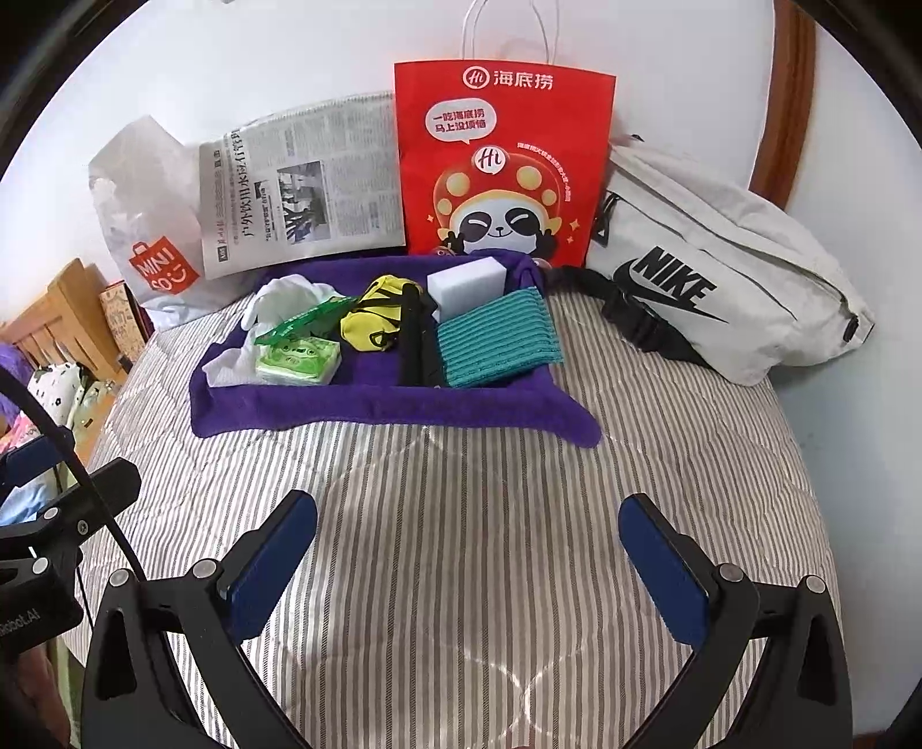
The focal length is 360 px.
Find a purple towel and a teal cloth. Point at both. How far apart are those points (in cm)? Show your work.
Purple towel: at (363, 393), depth: about 27.9 cm
Teal cloth: at (507, 336), depth: about 30.1 cm
Offset in the image plane: about 12.8 cm
Depth offset = 30.1 - 27.9 = 2.2 cm
Total distance = sqrt(offset in the image plane^2 + depth offset^2) = sqrt(12.8^2 + 2.2^2) = 13.0 cm
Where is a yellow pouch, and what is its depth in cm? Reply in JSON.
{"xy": [373, 323], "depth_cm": 32.9}
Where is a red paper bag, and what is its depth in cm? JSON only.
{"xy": [504, 147], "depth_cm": 31.3}
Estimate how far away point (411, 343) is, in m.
0.331
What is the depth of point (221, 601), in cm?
5.4
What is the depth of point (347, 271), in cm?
40.8
